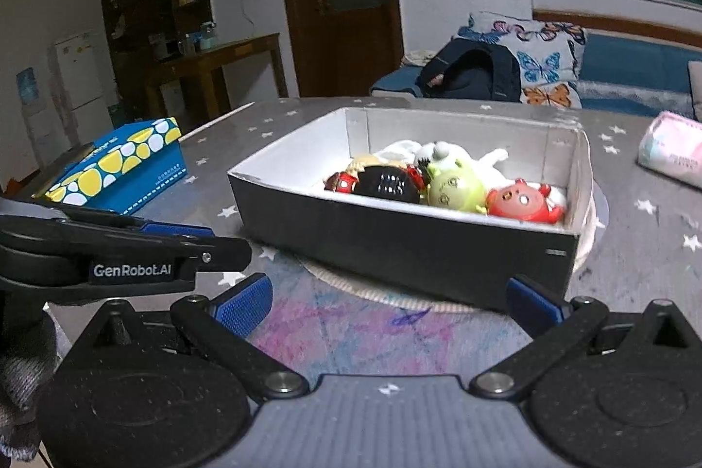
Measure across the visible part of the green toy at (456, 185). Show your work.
Physical size ≈ 4.5 cm
Edges: (429, 184), (483, 186)
Size in pixels = √((483 − 429)² + (186 − 184)²) = 54 px
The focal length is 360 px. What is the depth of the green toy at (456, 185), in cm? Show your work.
Depth = focal length × physical size / size in pixels = 360 × 4.5 / 54 = 30.0 cm
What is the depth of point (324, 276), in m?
0.28
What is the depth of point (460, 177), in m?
0.29
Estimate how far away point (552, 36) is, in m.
1.48
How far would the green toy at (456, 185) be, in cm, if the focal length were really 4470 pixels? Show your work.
Depth = focal length × physical size / size in pixels = 4470 × 4.5 / 54 = 372.5 cm
